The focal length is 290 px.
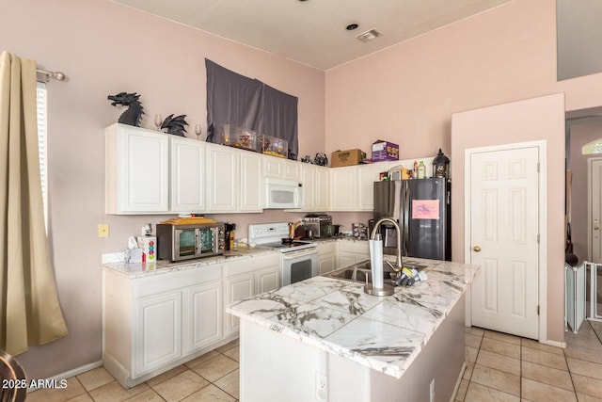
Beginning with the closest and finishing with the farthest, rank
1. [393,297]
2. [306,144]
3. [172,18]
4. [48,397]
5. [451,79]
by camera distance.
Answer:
[393,297] < [48,397] < [172,18] < [451,79] < [306,144]

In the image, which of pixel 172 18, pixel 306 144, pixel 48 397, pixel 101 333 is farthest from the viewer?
pixel 306 144

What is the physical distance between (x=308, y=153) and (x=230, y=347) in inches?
124

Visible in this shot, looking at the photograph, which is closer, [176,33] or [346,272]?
[346,272]

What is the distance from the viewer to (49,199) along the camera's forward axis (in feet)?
8.05

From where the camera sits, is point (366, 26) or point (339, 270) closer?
point (339, 270)

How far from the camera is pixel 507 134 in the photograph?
129 inches

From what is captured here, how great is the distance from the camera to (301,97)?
4.89 m

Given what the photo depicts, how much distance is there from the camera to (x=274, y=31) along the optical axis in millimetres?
3787

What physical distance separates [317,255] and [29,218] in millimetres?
3067

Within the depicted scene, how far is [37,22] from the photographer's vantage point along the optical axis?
243 cm

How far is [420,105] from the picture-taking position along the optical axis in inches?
167

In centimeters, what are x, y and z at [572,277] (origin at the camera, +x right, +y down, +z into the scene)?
(299, 84, 324)

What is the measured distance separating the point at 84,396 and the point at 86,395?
0.05ft

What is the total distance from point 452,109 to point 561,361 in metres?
2.98

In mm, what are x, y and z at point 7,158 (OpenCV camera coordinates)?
(-2139, -308, 2143)

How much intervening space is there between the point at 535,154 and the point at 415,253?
64.3 inches

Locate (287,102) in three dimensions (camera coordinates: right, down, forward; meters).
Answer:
(-0.21, -1.55, 4.62)

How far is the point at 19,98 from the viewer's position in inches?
86.3

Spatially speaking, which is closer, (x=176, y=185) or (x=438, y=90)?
(x=176, y=185)

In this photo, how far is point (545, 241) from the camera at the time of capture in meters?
3.05

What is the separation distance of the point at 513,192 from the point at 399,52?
260cm

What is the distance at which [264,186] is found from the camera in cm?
379
